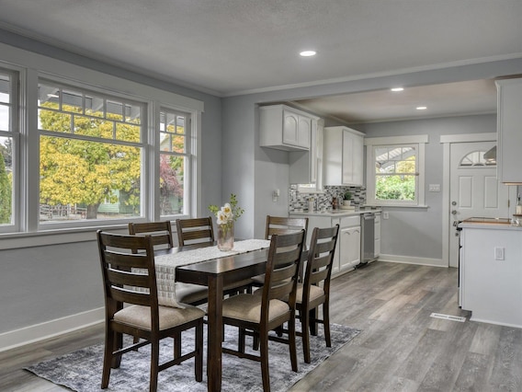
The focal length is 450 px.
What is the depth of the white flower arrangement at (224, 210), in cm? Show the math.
Edge pixels: (209, 210), (237, 196)
Real size ≈ 22.8 cm
Size in the image = √((237 − 209)² + (210 − 196)²) = 31 px
Depth = focal length × real size ÷ size in the image = 450 × 22.8 ÷ 31 = 331.0 cm
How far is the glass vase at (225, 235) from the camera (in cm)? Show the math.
Edge pixels: (229, 220), (228, 251)
Real size ≈ 22.8 cm
Size in the image = √((229 − 228)² + (251 − 220)²) = 31 px
Depth = focal length × real size ÷ size in the image = 450 × 22.8 ÷ 31 = 331.0 cm
